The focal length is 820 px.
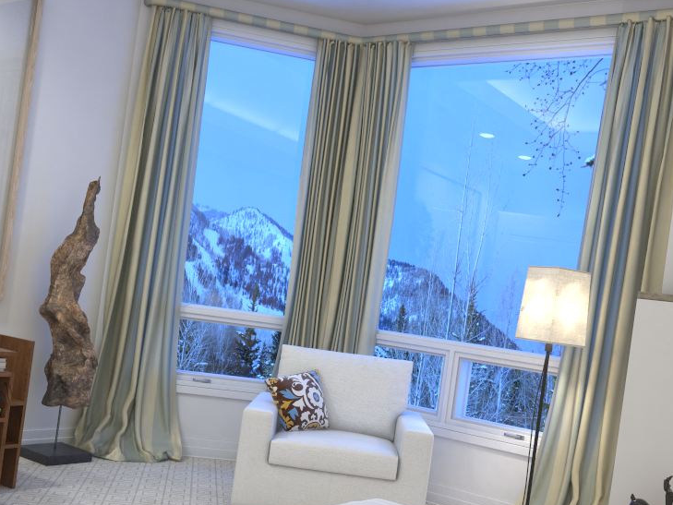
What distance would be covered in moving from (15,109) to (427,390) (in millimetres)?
2411

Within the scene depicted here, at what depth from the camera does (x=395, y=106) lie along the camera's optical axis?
4.41 metres

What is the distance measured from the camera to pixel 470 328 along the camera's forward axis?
13.6 feet

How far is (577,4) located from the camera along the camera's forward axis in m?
3.96

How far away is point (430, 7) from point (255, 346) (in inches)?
79.5

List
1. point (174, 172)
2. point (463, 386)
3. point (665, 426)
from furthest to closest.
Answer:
point (174, 172), point (463, 386), point (665, 426)

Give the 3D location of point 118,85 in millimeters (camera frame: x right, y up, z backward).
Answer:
(-1138, 870, -4369)

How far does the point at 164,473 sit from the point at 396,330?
1408 millimetres

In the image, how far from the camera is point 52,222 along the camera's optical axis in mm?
4095

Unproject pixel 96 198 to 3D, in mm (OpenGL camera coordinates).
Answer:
(-1245, 275, -4299)

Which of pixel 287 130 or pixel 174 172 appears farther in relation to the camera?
pixel 287 130

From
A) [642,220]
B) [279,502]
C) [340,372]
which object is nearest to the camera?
[279,502]

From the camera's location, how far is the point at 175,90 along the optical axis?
4.39 metres

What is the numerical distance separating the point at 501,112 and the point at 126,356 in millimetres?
2328

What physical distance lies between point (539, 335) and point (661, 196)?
0.83 meters

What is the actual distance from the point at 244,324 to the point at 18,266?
3.94 feet

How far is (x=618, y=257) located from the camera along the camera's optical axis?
3.60m

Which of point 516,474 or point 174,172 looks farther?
point 174,172

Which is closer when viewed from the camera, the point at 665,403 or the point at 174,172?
the point at 665,403

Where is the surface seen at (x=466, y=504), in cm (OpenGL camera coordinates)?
(64, -123, -392)

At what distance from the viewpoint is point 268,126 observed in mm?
4631

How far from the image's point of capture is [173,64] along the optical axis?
14.5ft

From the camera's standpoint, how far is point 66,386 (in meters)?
3.85
